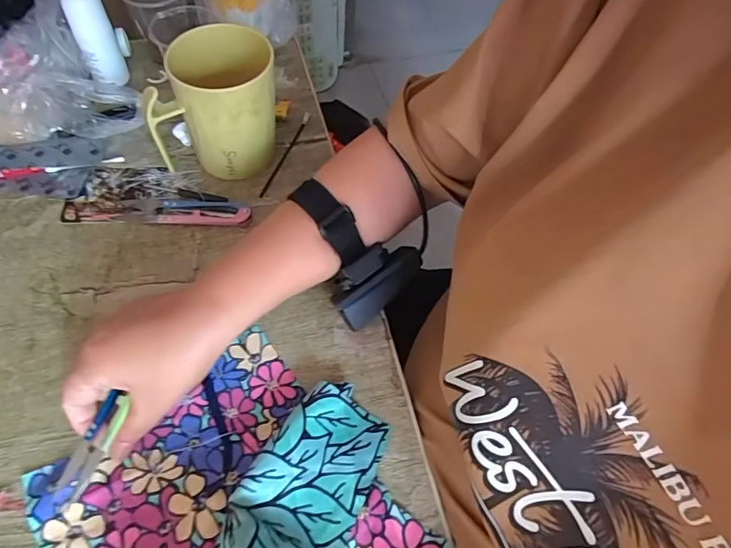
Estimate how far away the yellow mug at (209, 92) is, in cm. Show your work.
Opposite edges: (217, 23), (217, 178)
True span ≈ 13.5 cm
Apparent span = 178 - 23 = 155 px
Focal length ≈ 460 px
Depth = focal length × true span / apparent span = 460 × 13.5 / 155 = 40.1 cm
